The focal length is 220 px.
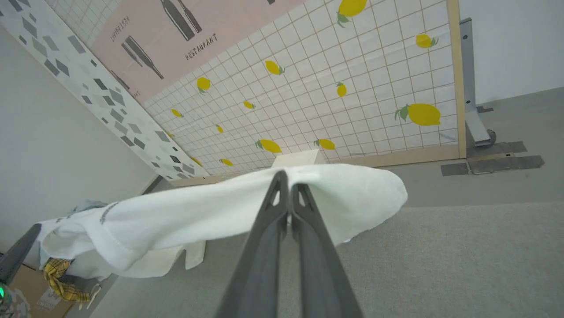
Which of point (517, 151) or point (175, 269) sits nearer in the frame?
point (175, 269)

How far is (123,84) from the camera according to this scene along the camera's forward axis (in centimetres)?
104.7

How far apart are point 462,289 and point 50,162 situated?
6.362 ft

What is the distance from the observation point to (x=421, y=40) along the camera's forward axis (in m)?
0.52

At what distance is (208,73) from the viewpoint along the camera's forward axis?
82.3cm

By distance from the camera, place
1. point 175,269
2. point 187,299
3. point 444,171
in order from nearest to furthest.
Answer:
point 187,299 → point 175,269 → point 444,171

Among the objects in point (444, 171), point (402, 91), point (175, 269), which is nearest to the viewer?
point (175, 269)

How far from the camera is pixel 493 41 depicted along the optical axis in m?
0.61

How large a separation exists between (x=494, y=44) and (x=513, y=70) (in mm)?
110

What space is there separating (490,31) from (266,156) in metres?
0.89

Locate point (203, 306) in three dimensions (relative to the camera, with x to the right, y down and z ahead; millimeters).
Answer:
(-121, 231, 333)

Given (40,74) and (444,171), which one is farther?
(40,74)

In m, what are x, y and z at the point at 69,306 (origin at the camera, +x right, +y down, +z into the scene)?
(-1.400, 0.978, 1.344)

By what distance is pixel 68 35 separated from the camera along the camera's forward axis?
931 mm

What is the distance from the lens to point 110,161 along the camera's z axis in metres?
1.60

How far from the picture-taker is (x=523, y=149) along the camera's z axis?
613mm

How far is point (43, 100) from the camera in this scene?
49.17 inches

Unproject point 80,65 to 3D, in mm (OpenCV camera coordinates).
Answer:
(-1014, -468, 1053)

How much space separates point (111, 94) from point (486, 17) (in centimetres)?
158.3

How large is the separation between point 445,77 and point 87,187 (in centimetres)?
202.5

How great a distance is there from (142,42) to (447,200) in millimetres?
1189

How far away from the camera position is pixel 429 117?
64.3 cm

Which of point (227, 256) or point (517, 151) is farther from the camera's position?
point (517, 151)
